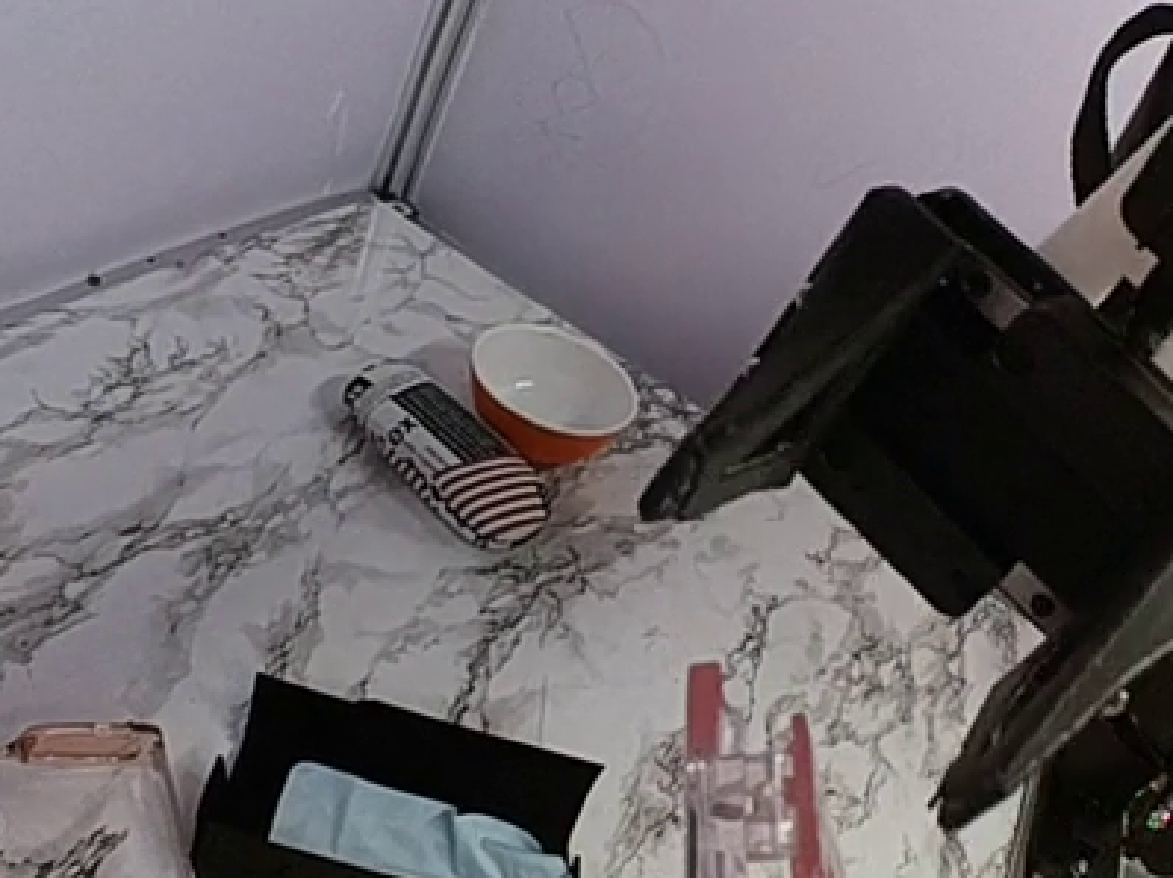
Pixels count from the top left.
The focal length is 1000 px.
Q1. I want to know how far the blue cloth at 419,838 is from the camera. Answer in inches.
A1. Approximately 15.8 inches.

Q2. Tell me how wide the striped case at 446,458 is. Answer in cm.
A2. My estimate is 6.1 centimetres.

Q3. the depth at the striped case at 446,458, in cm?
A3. Roughly 57.6 centimetres from the viewpoint.

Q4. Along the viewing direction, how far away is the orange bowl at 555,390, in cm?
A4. 70.0 centimetres, roughly.

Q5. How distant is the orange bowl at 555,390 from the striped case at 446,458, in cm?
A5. About 13.9 centimetres apart.

